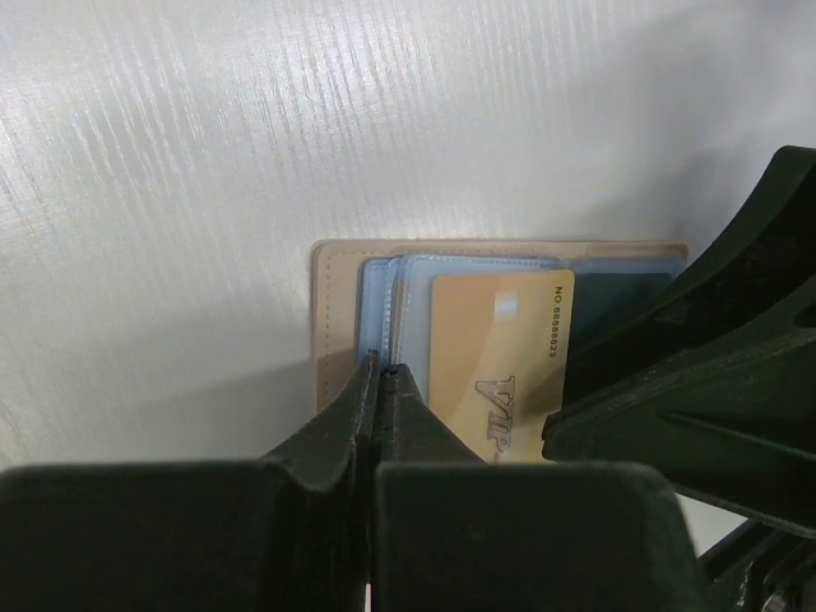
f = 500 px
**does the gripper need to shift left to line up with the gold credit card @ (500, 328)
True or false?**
False

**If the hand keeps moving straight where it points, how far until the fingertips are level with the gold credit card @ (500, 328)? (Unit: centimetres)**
1.6 centimetres in the pointing direction.

